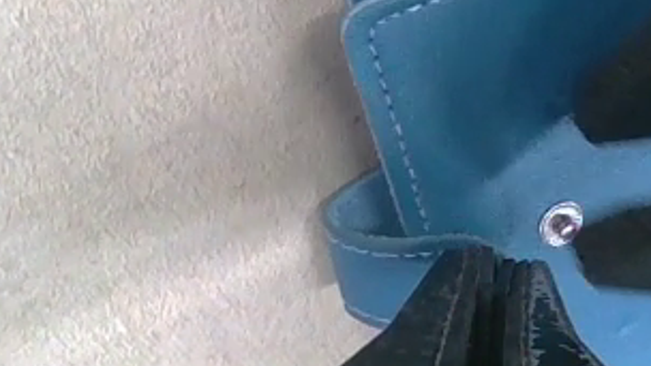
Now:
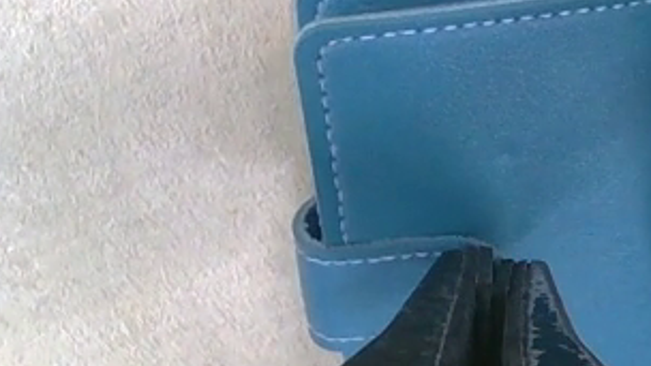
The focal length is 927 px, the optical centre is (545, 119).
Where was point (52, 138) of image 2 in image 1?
[43, 117]
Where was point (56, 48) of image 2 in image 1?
[50, 13]
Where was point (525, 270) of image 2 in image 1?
on the gripper
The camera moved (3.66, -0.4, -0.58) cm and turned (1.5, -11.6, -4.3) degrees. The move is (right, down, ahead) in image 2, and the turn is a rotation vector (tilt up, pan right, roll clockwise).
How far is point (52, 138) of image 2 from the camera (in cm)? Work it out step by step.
Same point in image 1: (43, 117)
Lens distortion: small
With the camera's turn undone = (43, 117) rotated by (-1.5, 11.6, 4.3) degrees = (265, 113)
Disparity in x = 265 - 52 = 213 px
Pixels from centre = 265 - 545 = -280 px
Depth = (focal length × move right - pixels from centre × move ahead) / disparity = (927 × 3.66 - (-280) × (-0.58)) / 213 = (3392.82 - 162.4) / 213 = 3230.42 / 213 = 15.2 cm
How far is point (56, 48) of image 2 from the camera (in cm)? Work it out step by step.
Same point in image 1: (50, 13)
Lens distortion: small
With the camera's turn undone = (50, 13) rotated by (-1.5, 11.6, 4.3) degrees = (279, 18)
Disparity in x = 279 - 56 = 223 px
Pixels from centre = 279 - 545 = -266 px
Depth = (focal length × move right - pixels from centre × move ahead) / disparity = (927 × 3.66 - (-266) × (-0.58)) / 223 = (3392.82 - 154.28) / 223 = 3238.54 / 223 = 14.5 cm
